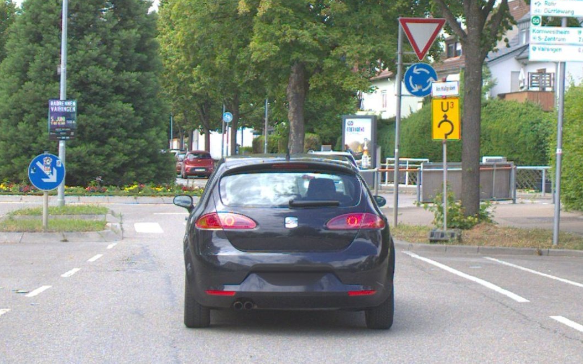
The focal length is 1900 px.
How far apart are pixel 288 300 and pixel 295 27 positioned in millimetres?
58912

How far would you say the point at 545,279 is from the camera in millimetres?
22143

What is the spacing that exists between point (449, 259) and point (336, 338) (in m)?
10.9

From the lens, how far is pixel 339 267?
1477cm

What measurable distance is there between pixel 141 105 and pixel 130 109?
1.04 feet

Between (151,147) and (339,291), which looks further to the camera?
(151,147)

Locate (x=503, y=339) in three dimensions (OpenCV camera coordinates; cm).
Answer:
(171, 127, 1536)

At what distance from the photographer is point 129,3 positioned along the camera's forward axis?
5455 centimetres

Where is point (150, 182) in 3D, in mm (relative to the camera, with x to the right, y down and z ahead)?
(-3951, 12, 52922)

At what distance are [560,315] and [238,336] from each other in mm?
3627

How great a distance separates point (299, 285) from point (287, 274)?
13cm

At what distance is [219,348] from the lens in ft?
47.1

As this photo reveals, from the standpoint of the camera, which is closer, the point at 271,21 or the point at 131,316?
the point at 131,316

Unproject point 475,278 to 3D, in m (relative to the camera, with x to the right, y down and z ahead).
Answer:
(2.14, 1.12, 22.19)

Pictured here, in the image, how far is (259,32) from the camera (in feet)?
248

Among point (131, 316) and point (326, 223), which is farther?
point (131, 316)

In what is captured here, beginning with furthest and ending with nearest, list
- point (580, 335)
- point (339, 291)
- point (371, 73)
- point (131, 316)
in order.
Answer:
1. point (371, 73)
2. point (131, 316)
3. point (580, 335)
4. point (339, 291)

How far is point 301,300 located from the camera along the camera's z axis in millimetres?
14538

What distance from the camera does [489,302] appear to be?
18.9 metres

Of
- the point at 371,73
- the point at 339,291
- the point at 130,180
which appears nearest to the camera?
the point at 339,291

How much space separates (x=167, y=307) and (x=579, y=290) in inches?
189

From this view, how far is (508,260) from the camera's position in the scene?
25.5 metres

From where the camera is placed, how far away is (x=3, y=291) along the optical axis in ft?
65.2
